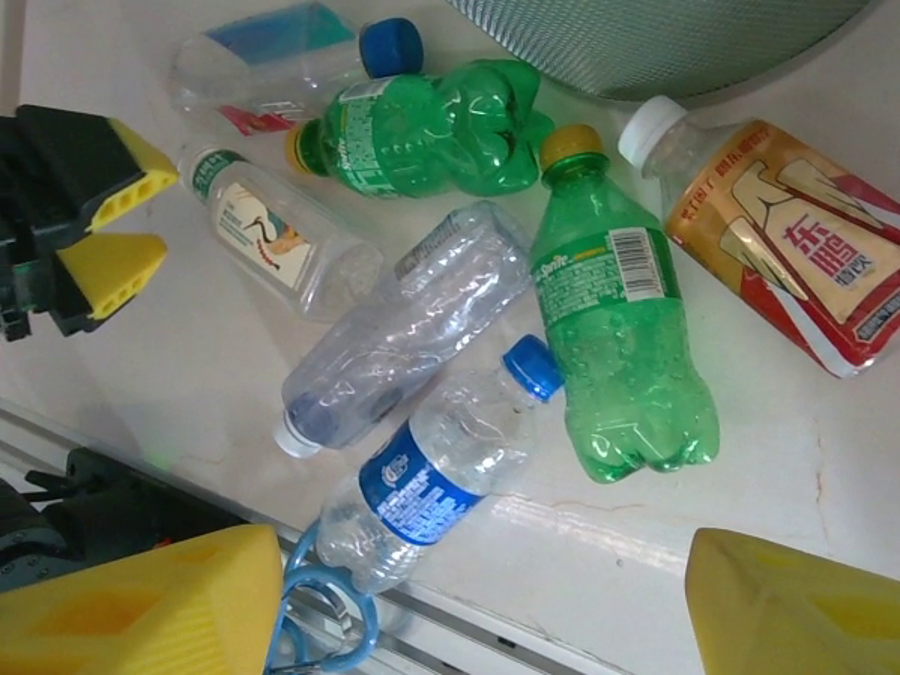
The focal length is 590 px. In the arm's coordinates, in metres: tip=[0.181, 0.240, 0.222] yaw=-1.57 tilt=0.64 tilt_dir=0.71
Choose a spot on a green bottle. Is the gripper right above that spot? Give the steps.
Green bottle: at (640, 409)
Where the gripper would land: (652, 435)
Error right in the image ≈ -0.005 m
Error up in the image ≈ 0.010 m
Image right, in the arm's axes = (cos(yaw), sin(yaw)) = (cos(-1.57), sin(-1.57)) = (0.001, -1.000)
Image up, in the arm's axes = (-sin(yaw), cos(yaw)) = (1.000, 0.001)
Move = error right * image right + error up * image up = -0.005 * (0.001, -1.000) + 0.010 * (1.000, 0.001) = (0.010, 0.005) m
New position = tip + move = (0.181, 0.240) + (0.010, 0.005) = (0.191, 0.245) m
Distance to move = sqrt(0.010^2 + 0.005^2) = 0.011 m
Lined up (within 0.02 m)? 0.011 < 0.02, so yes
